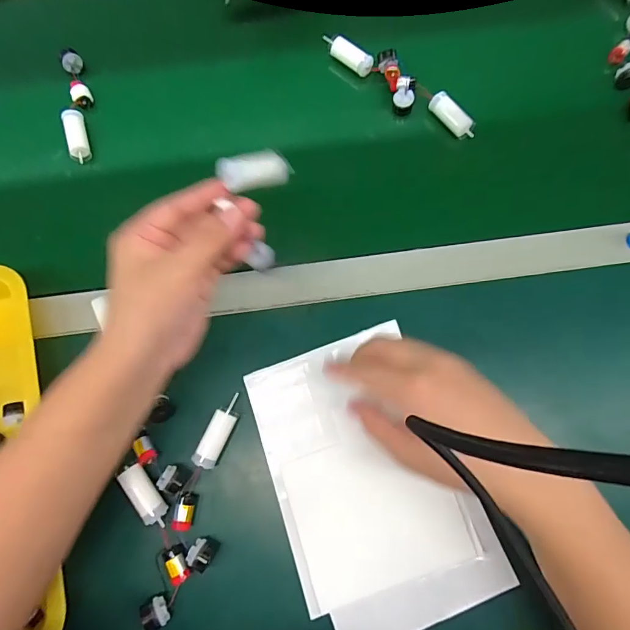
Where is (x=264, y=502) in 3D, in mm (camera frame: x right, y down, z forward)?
(-43, 162, 356)

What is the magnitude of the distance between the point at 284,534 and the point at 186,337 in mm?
187

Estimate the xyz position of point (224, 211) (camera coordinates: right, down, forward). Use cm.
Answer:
(-6.5, -7.4, 29.6)

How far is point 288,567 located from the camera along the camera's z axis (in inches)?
13.47

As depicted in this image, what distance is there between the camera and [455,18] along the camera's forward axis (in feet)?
1.820

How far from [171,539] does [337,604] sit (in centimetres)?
14.7

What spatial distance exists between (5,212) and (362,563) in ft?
1.805

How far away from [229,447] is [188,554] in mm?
87

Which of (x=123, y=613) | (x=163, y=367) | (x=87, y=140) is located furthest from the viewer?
(x=87, y=140)

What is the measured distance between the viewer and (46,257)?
55.8 cm

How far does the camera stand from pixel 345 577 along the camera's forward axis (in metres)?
0.343

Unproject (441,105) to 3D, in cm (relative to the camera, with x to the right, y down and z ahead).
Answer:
(13.5, -22.4, 44.1)

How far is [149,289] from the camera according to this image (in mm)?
275

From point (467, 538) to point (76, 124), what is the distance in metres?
0.563

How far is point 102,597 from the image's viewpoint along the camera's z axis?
0.325 metres

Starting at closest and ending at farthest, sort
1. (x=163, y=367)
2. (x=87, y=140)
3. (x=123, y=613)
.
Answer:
1. (x=163, y=367)
2. (x=123, y=613)
3. (x=87, y=140)

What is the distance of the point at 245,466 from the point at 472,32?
608 mm

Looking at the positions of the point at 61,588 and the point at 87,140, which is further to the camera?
the point at 87,140

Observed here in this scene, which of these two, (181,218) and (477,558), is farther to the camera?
(477,558)

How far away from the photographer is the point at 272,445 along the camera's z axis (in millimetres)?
364

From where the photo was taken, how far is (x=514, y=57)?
0.527 metres

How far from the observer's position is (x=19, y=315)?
381mm

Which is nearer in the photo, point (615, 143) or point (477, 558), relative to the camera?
point (477, 558)
